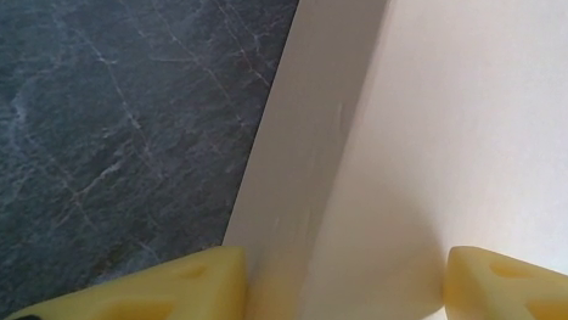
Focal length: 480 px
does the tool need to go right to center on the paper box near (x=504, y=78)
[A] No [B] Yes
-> [B] Yes
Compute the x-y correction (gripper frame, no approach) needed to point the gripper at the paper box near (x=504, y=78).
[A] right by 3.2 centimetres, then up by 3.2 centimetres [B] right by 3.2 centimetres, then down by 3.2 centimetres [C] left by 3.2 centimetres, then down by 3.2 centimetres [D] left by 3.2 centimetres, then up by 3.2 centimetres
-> [A] right by 3.2 centimetres, then up by 3.2 centimetres
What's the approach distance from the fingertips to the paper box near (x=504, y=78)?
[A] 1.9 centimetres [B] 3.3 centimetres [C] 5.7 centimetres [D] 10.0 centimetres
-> [A] 1.9 centimetres
